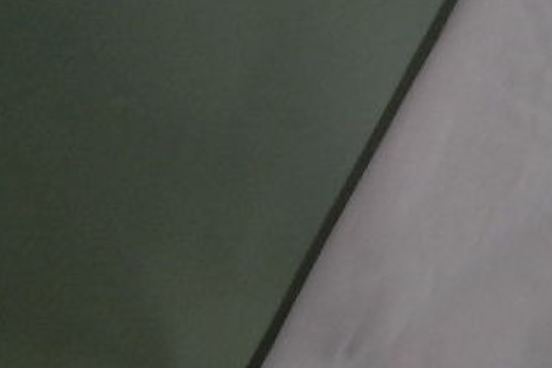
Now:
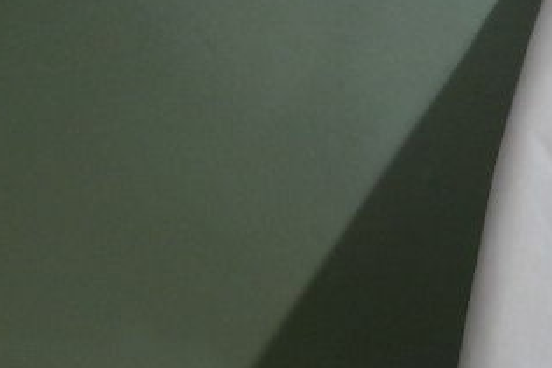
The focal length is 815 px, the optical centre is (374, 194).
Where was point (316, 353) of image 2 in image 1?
out of view
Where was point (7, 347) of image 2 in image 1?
out of view
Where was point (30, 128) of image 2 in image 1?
out of view
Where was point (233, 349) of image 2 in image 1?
out of view
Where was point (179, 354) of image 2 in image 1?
out of view
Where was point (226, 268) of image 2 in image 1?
out of view
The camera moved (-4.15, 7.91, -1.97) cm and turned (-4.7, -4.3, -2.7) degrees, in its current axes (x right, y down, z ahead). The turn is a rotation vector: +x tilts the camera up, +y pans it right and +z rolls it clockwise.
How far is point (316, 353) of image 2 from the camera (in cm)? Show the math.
In image 1: out of view, so can't triangulate
Estimated depth: about 23.8 cm
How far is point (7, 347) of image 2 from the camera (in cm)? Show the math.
In image 1: out of view, so can't triangulate
Estimated depth: about 22.1 cm
